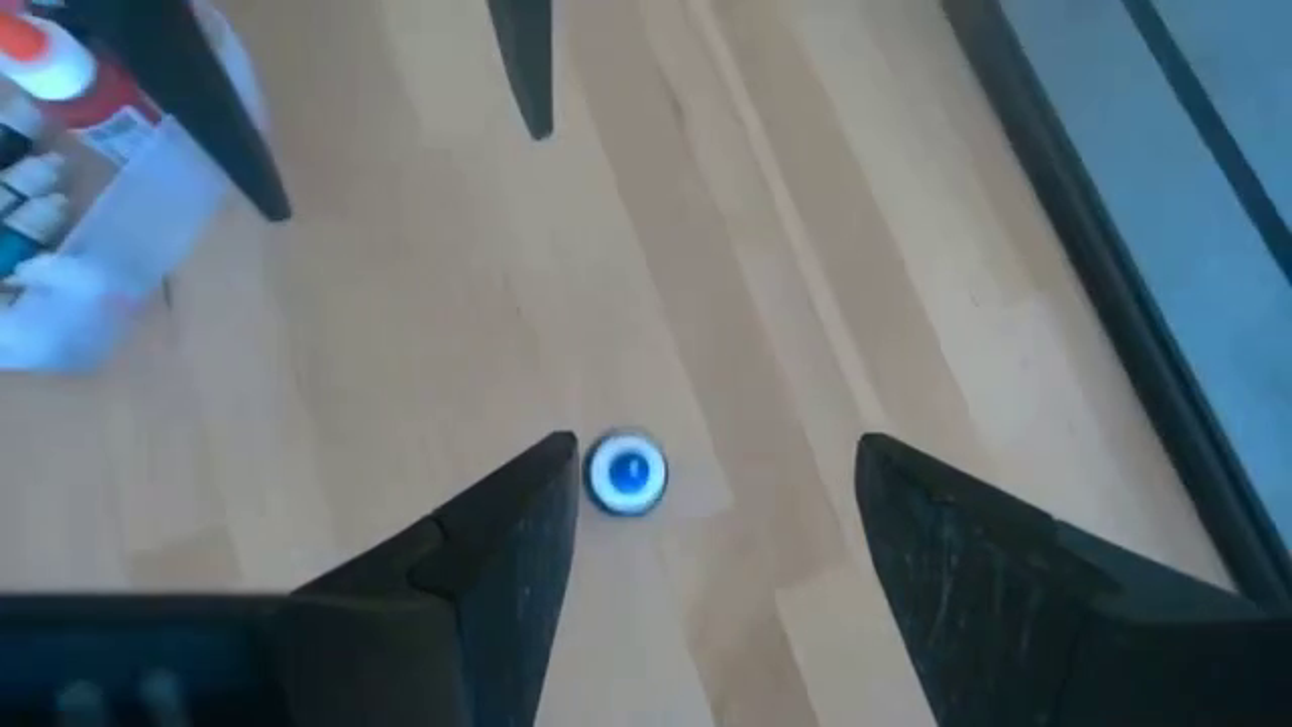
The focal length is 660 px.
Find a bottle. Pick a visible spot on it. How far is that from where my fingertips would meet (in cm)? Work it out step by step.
Where the fingertips would meet: at (707, 474), depth: about 10.9 cm
Bottle: at (83, 87), depth: about 25.9 cm
Forward = object depth - fingertip depth = 25.9 - 10.9 = 15.0 cm
Right of the fingertips: about -23.5 cm
Down from the fingertips: about -12.9 cm
Straight-line distance = sqrt(forward^2 + right^2 + down^2) = sqrt(15.0^2 + (-23.5)^2 + (-12.9)^2) = 30.7 cm
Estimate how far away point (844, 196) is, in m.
0.379
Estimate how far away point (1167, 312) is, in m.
0.371
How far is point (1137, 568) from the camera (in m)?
0.063
